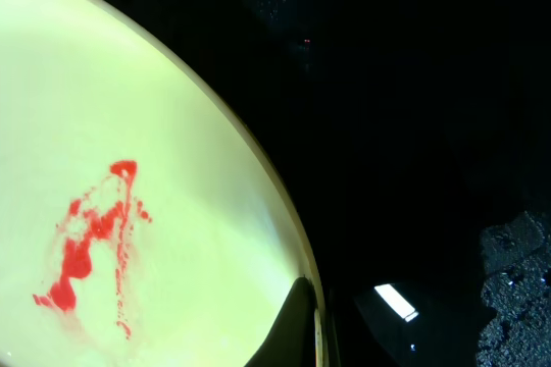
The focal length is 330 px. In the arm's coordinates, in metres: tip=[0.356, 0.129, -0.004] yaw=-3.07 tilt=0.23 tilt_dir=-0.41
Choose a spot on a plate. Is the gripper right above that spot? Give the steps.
Plate: at (108, 204)
Spot straight below the gripper: (313, 290)
Offset right in the image ≈ -0.067 m
Offset up in the image ≈ 0.023 m
Image right, in the arm's axes = (cos(yaw), sin(yaw)) = (cos(-3.07), sin(-3.07)) = (-0.997, -0.072)
Image up, in the arm's axes = (-sin(yaw), cos(yaw)) = (0.072, -0.997)
Move = offset right × image right + offset up × image up = -0.067 × (-0.997, -0.072) + 0.023 × (0.072, -0.997) = (0.068, -0.018) m
New position = tip + move = (0.356, 0.129) + (0.068, -0.018) = (0.424, 0.111) m
Length of the move = √(0.068² + (-0.018)²) = 0.070 m
Lined up (within 0.02 m)? 0.070 ≥ 0.02, so no
